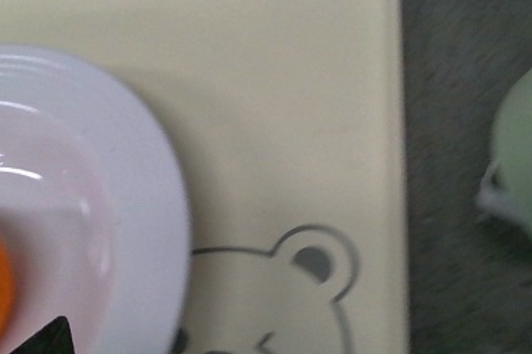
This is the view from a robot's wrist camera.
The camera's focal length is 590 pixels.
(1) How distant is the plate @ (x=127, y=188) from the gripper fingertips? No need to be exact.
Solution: Approximately 15 cm.
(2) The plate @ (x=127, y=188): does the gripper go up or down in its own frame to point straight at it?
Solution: Down.
